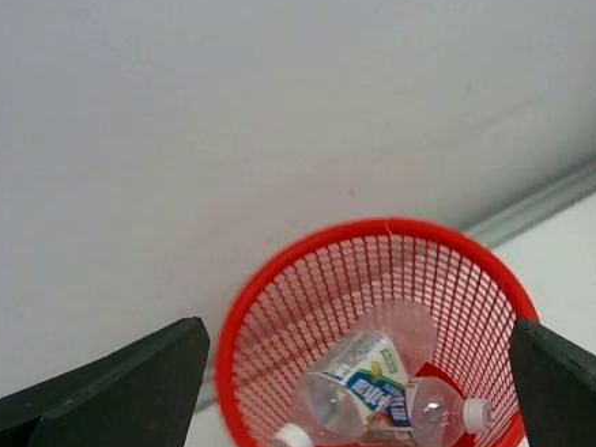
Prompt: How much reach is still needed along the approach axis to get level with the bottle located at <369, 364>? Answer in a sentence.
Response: In the pointing direction, the distance still to close between the jaws and the bottle located at <369, 364> is 145 millimeters.

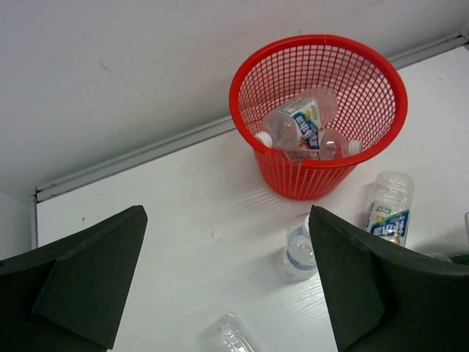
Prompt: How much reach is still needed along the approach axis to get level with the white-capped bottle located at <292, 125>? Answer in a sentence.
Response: In the pointing direction, the distance still to close between the jaws and the white-capped bottle located at <292, 125> is 273 millimeters.

